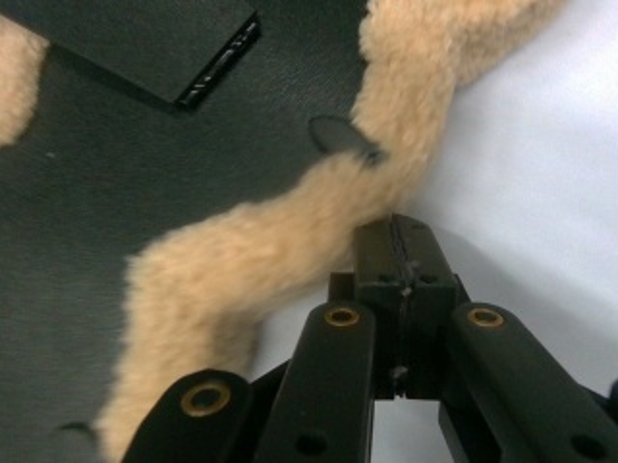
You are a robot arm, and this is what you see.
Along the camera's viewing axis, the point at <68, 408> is 12.2 cm out.
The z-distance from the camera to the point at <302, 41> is 12.7 cm.
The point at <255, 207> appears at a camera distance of 12.2 cm.
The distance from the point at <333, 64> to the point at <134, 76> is 6.4 cm.
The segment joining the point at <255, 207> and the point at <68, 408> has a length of 7.6 cm.
